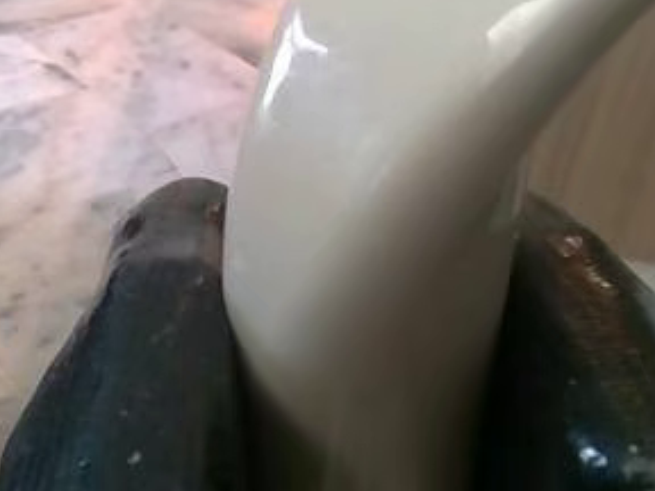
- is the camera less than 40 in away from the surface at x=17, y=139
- no
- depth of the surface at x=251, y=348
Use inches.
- 2.6 in
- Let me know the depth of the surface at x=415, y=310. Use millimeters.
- 61 mm
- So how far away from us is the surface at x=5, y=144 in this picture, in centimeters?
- 135.9 cm
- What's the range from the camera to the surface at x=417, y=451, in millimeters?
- 70 mm
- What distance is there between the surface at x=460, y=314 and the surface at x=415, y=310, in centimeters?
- 0.4 cm
